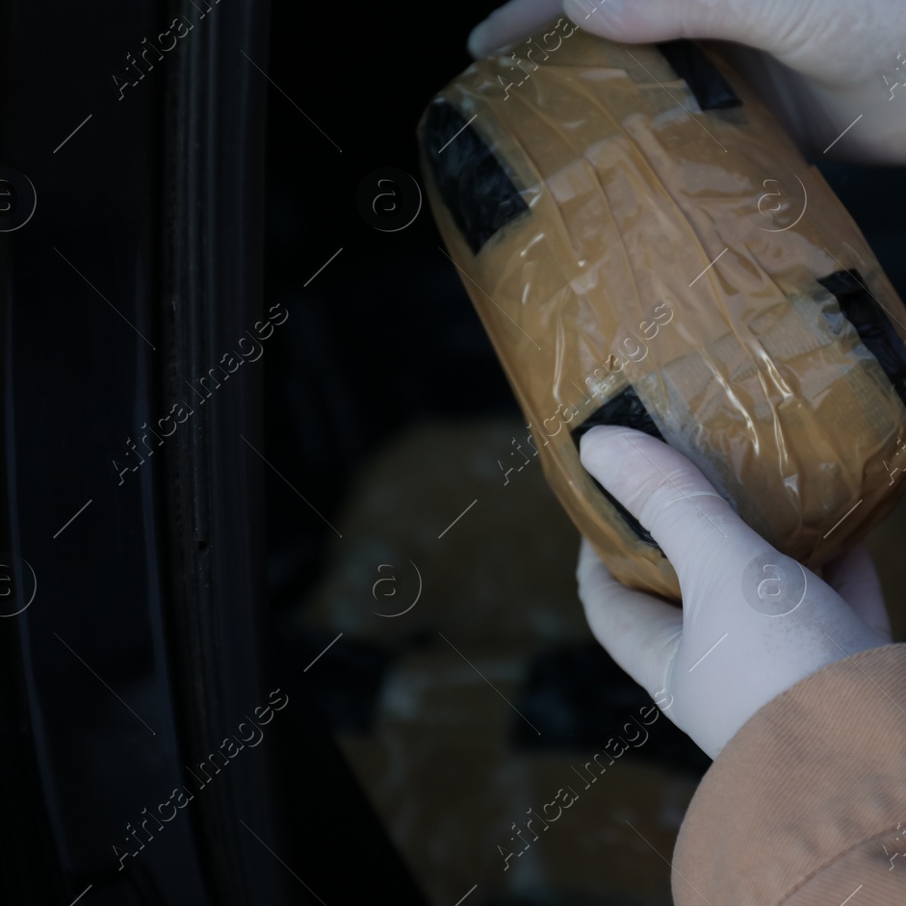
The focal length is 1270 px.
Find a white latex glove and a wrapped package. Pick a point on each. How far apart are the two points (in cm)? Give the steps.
White latex glove: at (802, 25), depth ≈ 45.1 cm
Wrapped package: at (678, 292), depth ≈ 37.5 cm
Gap across the image ≈ 11.3 cm
Depth gap = 45.1 − 37.5 = 7.6 cm
Total distance = √(gap across the image² + depth gap²) = √(11.3² + 7.6²) = 13.6 cm
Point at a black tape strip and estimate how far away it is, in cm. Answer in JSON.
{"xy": [624, 418], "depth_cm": 38.2}
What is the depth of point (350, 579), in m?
0.544
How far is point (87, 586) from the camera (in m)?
0.339
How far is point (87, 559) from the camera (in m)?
0.339
